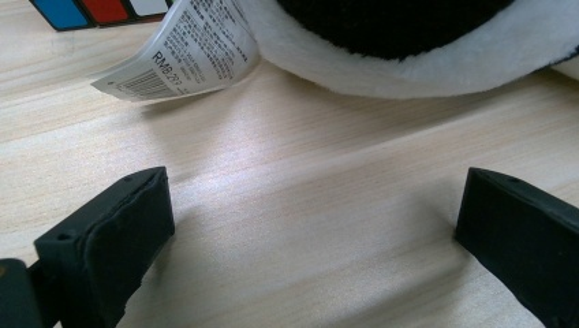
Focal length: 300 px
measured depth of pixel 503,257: 2.9 in
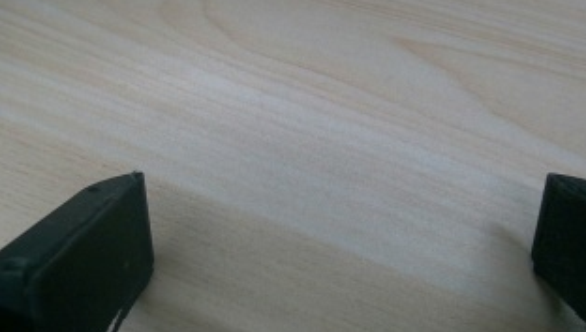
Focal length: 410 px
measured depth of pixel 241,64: 5.0 in
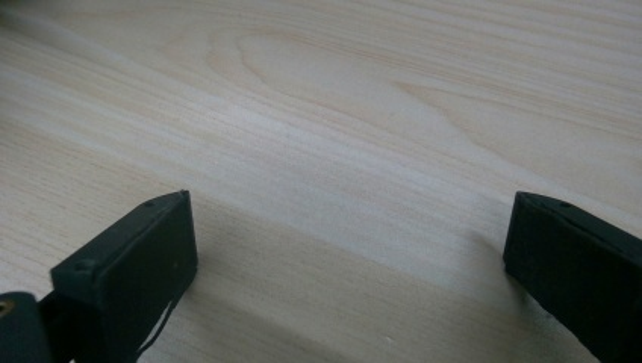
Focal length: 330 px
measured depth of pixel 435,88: 5.1 in
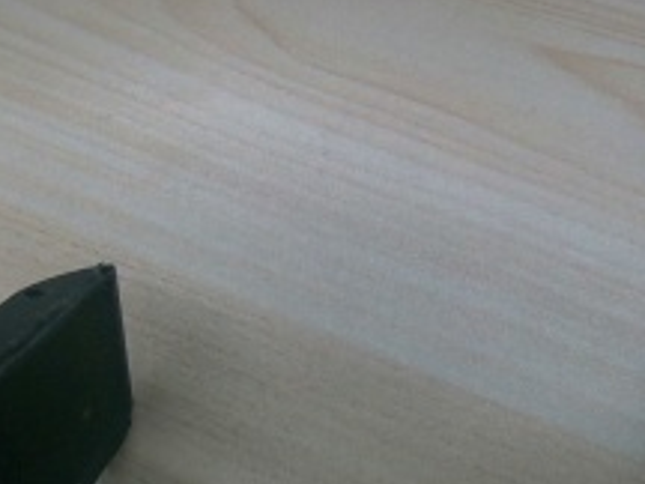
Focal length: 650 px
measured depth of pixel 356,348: 4.0 in
